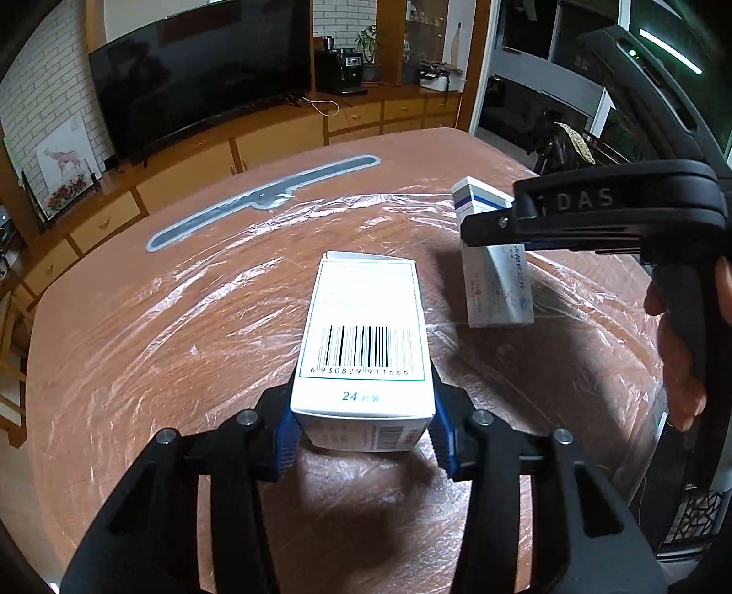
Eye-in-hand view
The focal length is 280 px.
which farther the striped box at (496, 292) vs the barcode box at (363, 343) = the striped box
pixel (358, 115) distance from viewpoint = 159.0 centimeters
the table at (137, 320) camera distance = 17.4 centimeters
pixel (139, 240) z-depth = 23.0 centimeters
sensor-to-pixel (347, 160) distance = 31.5 centimeters
